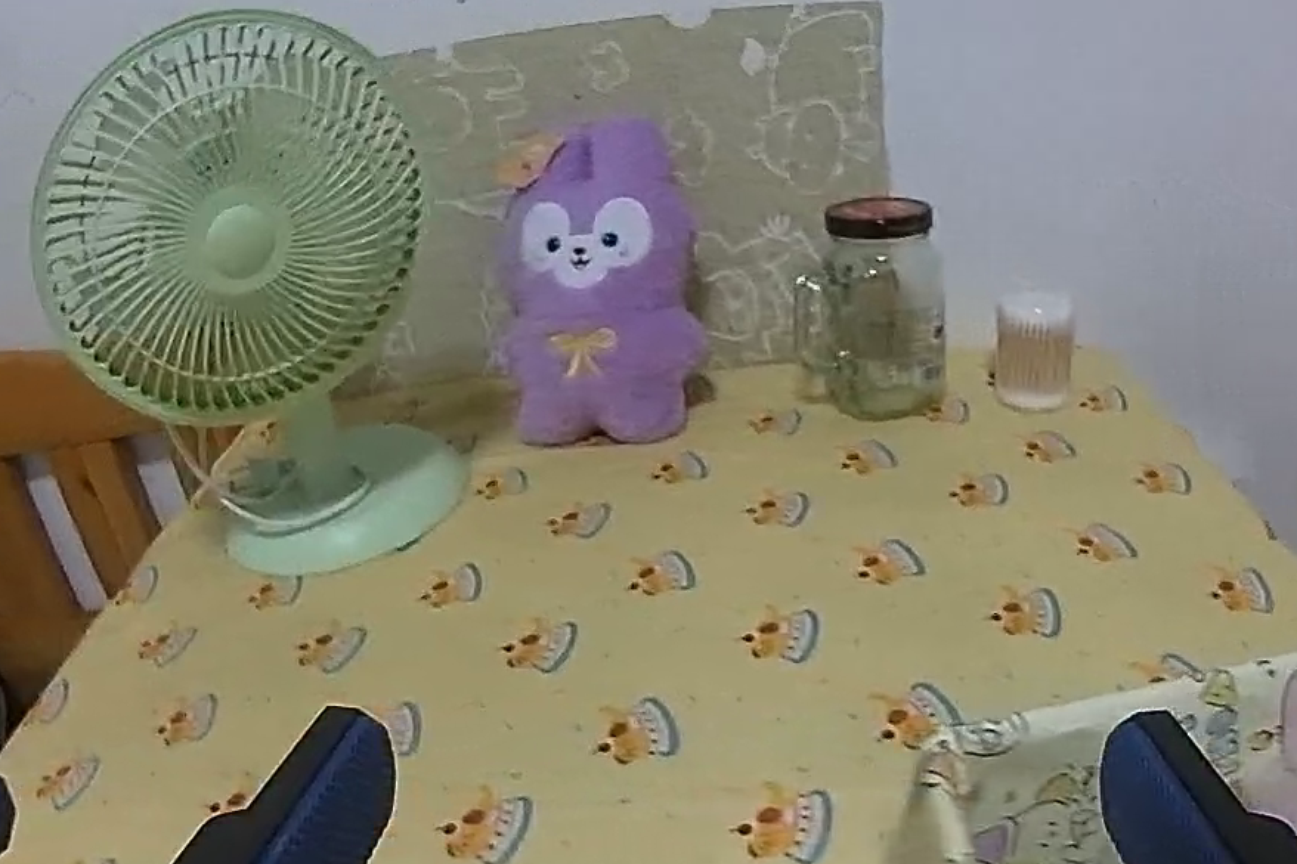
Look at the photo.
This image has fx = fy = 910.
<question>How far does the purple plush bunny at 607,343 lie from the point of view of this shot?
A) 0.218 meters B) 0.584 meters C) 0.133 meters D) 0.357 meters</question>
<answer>B</answer>
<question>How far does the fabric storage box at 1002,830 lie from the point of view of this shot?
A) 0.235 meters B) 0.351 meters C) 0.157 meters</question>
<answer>A</answer>
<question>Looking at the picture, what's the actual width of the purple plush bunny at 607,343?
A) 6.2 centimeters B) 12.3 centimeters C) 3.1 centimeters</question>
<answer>B</answer>
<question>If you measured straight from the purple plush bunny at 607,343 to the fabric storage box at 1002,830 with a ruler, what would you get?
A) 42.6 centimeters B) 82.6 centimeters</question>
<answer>A</answer>
